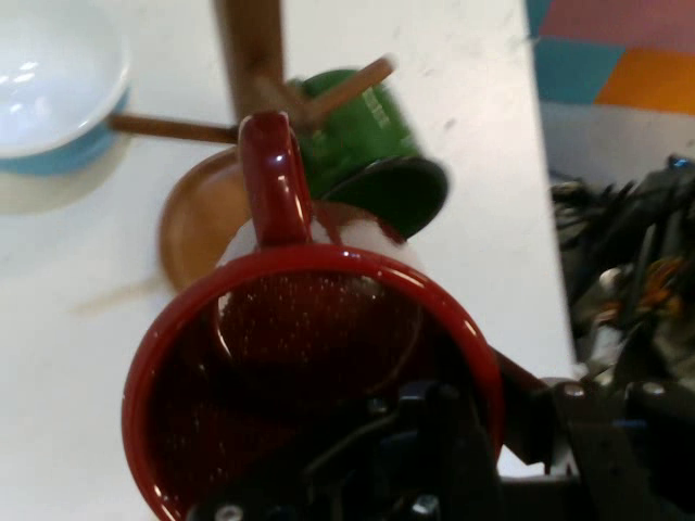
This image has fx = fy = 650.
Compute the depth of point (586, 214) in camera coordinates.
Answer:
89.7 centimeters
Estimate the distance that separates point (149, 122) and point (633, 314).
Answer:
58.9 centimeters
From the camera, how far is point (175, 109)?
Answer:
49.1 centimeters
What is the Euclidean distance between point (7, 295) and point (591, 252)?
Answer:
68.9 centimeters
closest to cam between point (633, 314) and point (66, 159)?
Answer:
point (66, 159)
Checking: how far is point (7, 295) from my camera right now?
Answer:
42.7 centimeters
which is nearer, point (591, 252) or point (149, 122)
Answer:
point (149, 122)
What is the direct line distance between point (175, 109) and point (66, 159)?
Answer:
9.0 centimeters
